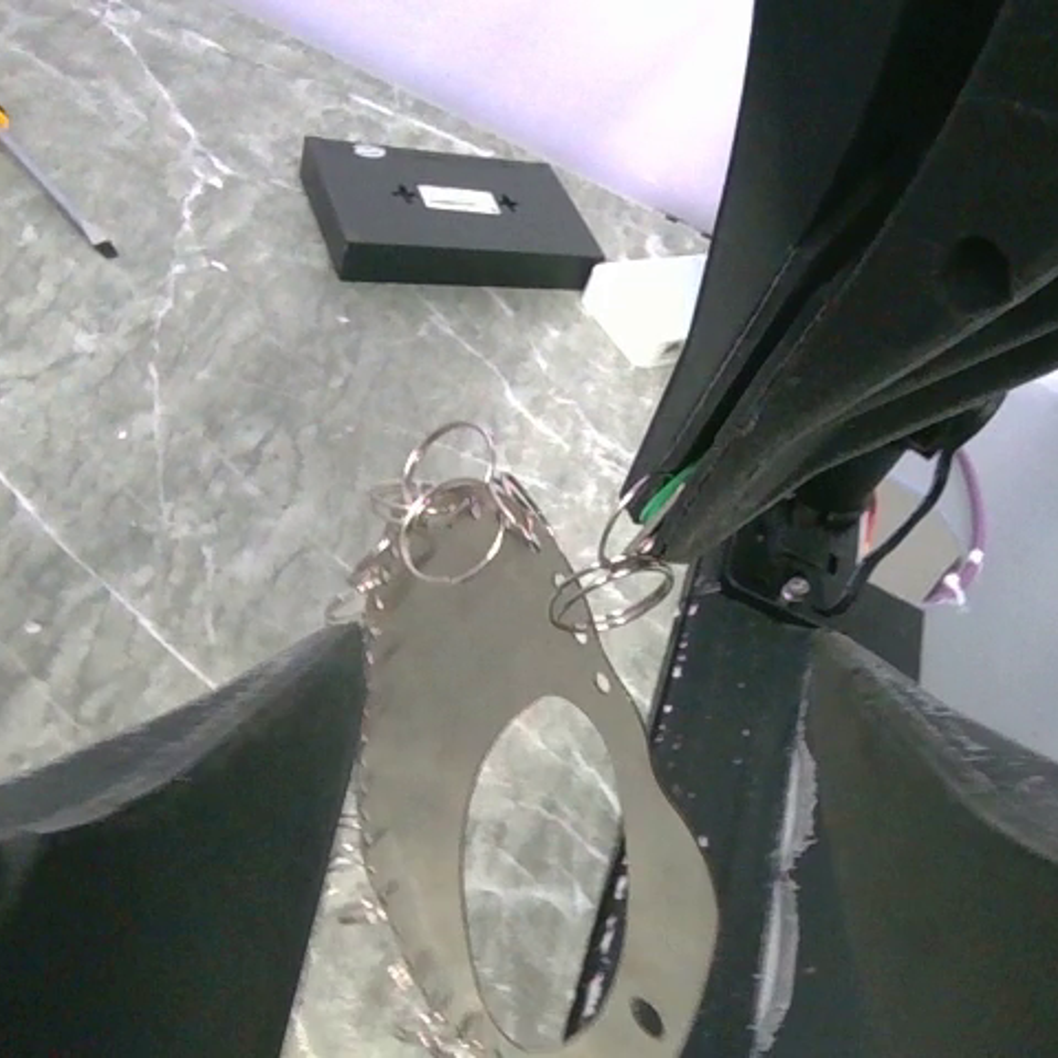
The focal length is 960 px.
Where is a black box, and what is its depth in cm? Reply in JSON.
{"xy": [435, 219], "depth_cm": 53.7}
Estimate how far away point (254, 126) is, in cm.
57.4
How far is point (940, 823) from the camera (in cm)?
8.6
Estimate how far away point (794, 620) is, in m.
0.47
